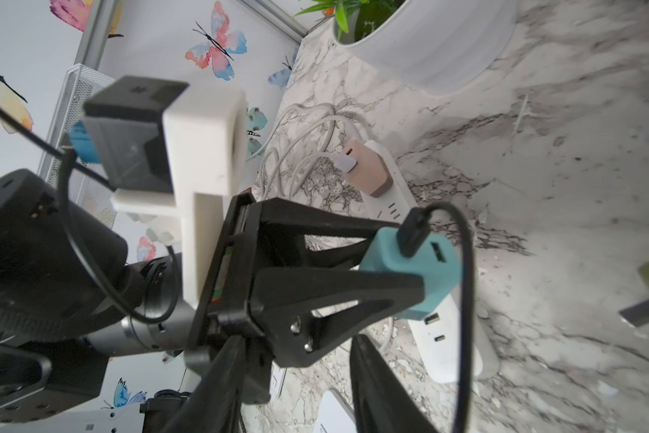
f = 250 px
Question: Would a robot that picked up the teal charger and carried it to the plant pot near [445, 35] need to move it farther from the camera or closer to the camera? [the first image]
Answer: Farther.

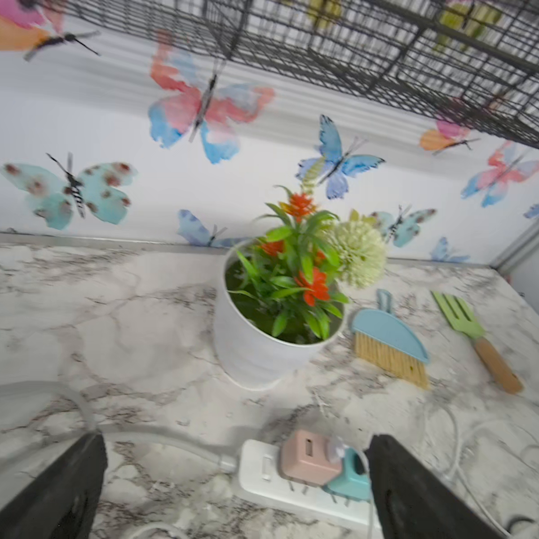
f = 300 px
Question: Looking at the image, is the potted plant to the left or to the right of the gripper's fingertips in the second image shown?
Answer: Right.

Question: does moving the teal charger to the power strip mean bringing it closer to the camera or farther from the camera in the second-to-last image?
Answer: Farther.

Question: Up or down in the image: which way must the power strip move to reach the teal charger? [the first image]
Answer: Up.

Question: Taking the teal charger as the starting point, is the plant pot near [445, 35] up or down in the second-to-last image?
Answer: Up.

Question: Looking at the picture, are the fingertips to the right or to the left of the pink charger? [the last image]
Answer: Left.

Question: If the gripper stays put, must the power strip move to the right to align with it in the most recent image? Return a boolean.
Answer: False

